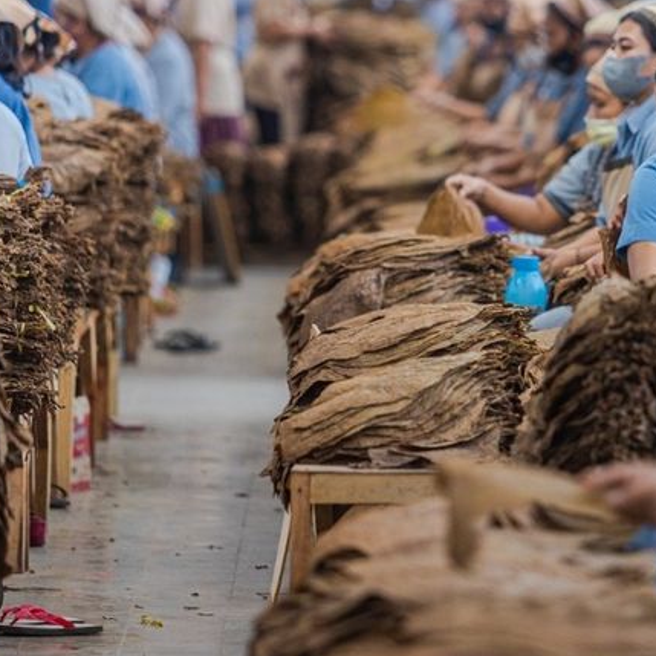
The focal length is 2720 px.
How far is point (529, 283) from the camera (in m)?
8.438
